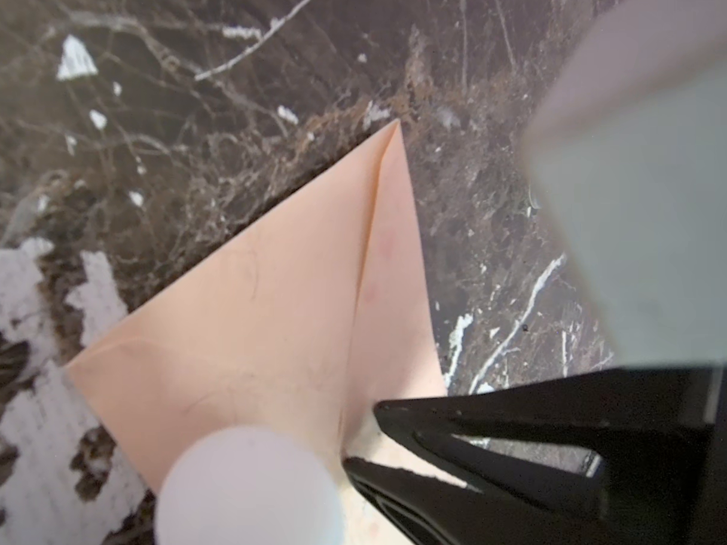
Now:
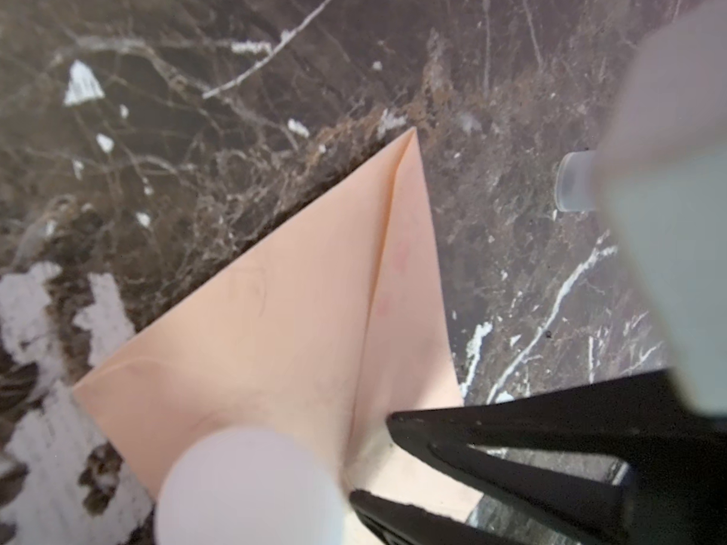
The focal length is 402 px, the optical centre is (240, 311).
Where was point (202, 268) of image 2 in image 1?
[194, 250]
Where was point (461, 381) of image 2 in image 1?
[444, 371]
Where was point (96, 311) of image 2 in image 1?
[89, 290]
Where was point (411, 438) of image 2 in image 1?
[397, 427]
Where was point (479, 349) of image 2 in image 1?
[461, 340]
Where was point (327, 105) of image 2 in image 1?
[315, 94]
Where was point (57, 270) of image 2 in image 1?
[49, 247]
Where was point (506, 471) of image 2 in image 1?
[488, 462]
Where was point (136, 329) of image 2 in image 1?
[129, 309]
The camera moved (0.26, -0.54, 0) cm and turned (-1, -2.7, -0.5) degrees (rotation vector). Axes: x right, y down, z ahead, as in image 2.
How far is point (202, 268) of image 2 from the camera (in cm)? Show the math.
Match in image 1: (194, 250)
Lens distortion: small
Without the rotation = (194, 250) rotated by (1, 2.7, 0.5) degrees = (214, 243)
Shift in y = 243 − 268 = -25 px
Pixels from centre = 243 − 311 = -68 px
Depth = (focal length × move down − pixels from centre × move ahead) / shift = (402 × (-0.54) − (-68) × 0) / (-25) = (-217.08 − 0) / (-25) = -217.08 / (-25) = 8.7 cm
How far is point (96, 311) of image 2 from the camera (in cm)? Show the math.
Match in image 1: (89, 290)
Lens distortion: small
Without the rotation = (89, 290) rotated by (1, 2.7, 0.5) degrees = (110, 282)
Shift in y = 282 − 311 = -29 px
Pixels from centre = 282 − 311 = -29 px
Depth = (focal length × move down − pixels from centre × move ahead) / shift = (402 × (-0.54) − (-29) × 0) / (-29) = (-217.08 − 0) / (-29) = -217.08 / (-29) = 7.5 cm
